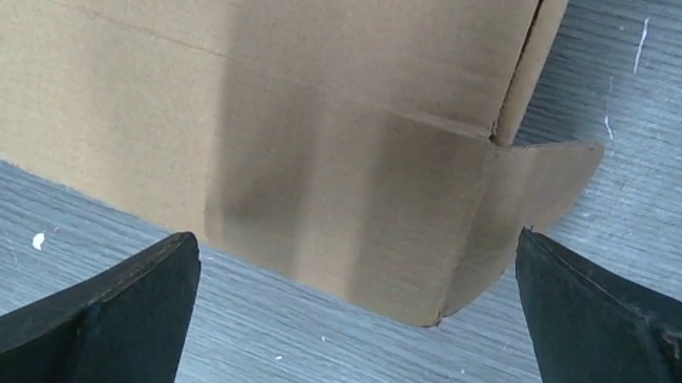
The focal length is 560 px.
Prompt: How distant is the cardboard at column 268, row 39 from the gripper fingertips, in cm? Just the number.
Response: 6

